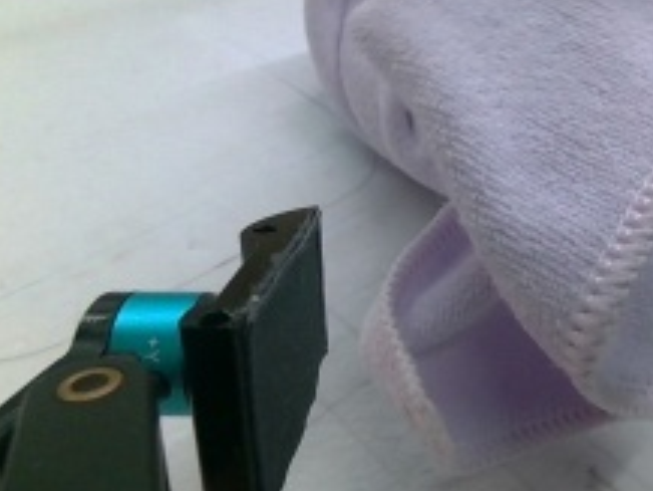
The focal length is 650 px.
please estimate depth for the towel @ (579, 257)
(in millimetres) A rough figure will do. 87 mm
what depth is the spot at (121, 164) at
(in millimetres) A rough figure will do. 222 mm
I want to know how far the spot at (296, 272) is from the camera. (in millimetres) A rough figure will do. 87 mm
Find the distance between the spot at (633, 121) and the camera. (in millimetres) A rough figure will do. 92 mm
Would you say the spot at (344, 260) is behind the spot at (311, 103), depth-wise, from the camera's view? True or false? false
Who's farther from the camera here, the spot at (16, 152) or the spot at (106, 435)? the spot at (16, 152)
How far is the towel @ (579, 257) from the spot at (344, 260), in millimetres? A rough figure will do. 106 mm
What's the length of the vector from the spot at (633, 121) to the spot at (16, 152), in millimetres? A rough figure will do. 199 mm
